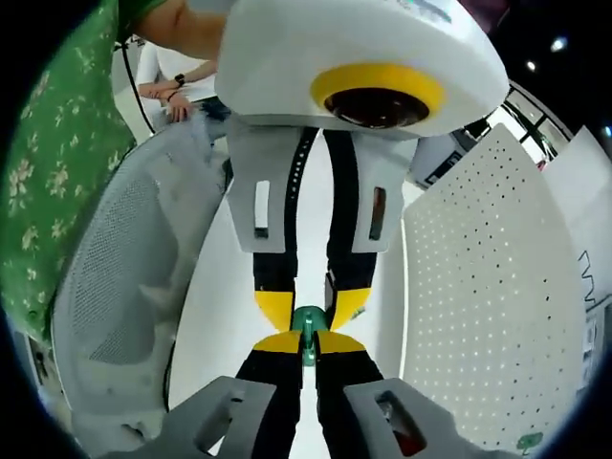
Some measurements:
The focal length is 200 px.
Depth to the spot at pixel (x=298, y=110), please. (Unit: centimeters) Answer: 4.9 centimeters
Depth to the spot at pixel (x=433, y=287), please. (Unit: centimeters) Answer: 33.3 centimeters
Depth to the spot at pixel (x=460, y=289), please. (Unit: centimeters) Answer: 26.9 centimeters
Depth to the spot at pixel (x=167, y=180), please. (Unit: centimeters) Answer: 22.8 centimeters
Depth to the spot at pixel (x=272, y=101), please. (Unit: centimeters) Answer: 4.4 centimeters
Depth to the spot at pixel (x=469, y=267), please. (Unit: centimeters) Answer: 26.4 centimeters
